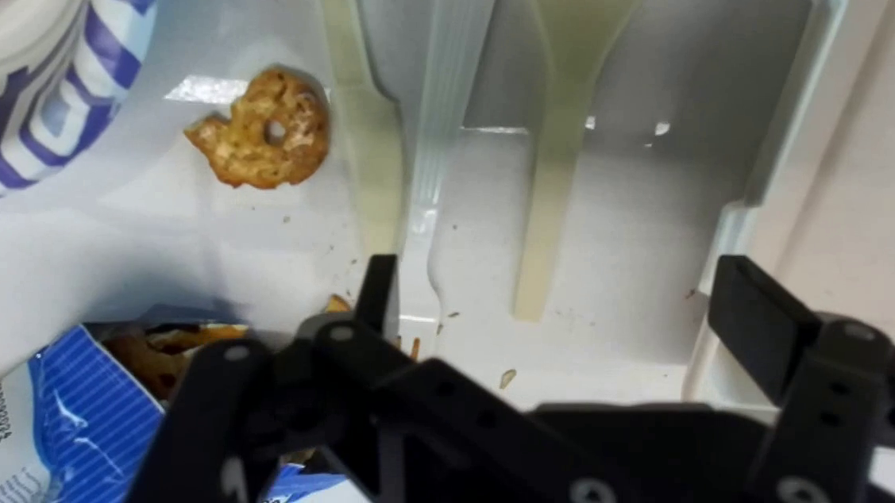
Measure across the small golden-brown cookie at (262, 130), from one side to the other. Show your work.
Actual span ~ 3.0 cm
Edges: (239, 99), (301, 181)
Apparent span = sqrt((301 - 239)**2 + (181 - 99)**2) = 103 px
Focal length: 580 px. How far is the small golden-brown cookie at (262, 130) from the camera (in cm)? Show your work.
Distance = focal length * actual span / apparent span = 580 * 3.0 / 103 = 16.9 cm
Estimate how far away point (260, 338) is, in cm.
21.5
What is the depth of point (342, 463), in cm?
11.1
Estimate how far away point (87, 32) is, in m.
0.128
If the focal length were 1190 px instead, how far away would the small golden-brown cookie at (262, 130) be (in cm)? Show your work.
Distance = focal length * actual span / apparent span = 1190 * 3.0 / 103 = 34.7 cm
